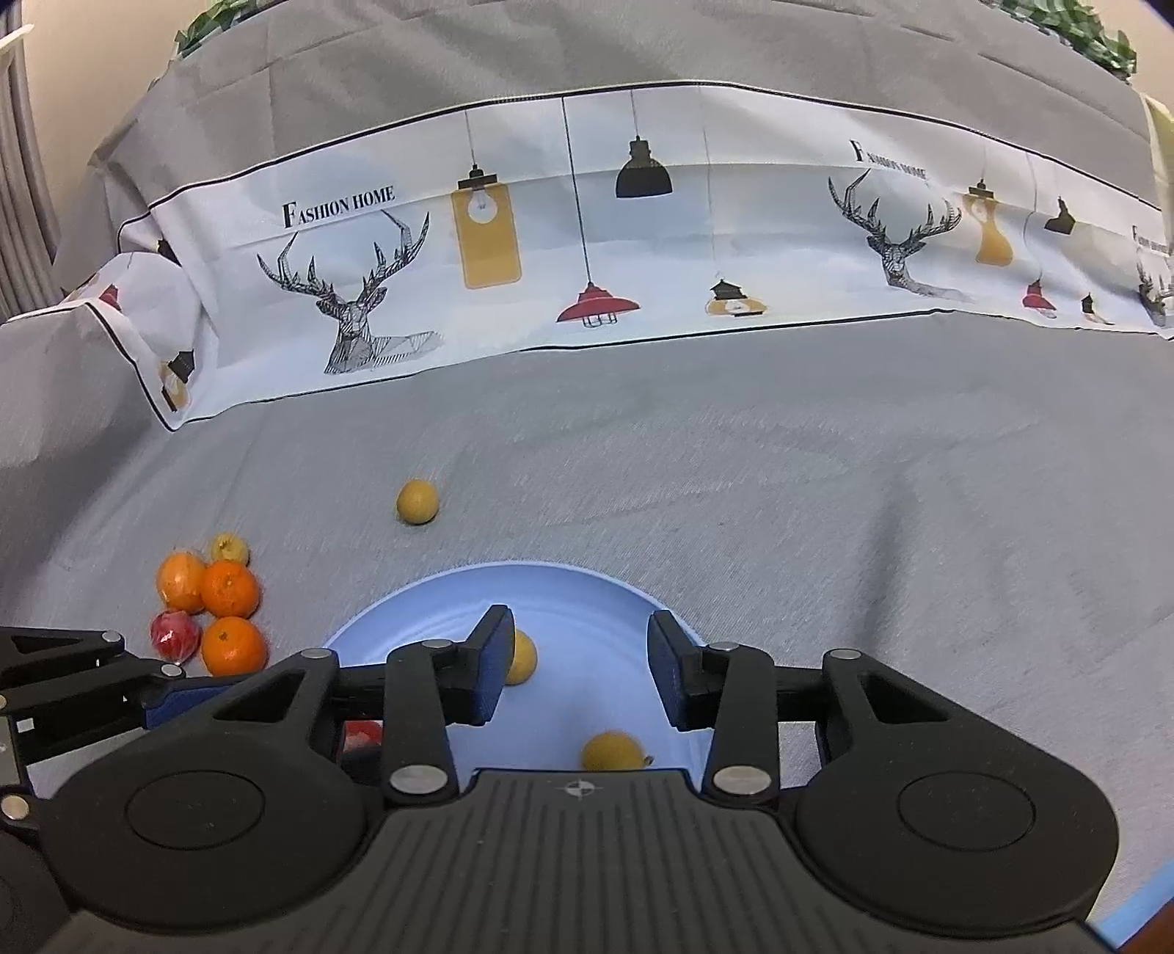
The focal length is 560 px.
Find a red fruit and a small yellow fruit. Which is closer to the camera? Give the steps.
Red fruit: at (173, 630), depth ≈ 24.9 cm
Small yellow fruit: at (417, 501), depth ≈ 33.3 cm
Depths: 24.9 < 33.3
Closer: red fruit
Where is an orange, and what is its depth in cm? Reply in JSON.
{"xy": [234, 647], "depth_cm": 24.1}
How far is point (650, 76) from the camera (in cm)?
43.8
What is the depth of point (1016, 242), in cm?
50.7
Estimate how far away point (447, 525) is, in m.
0.334
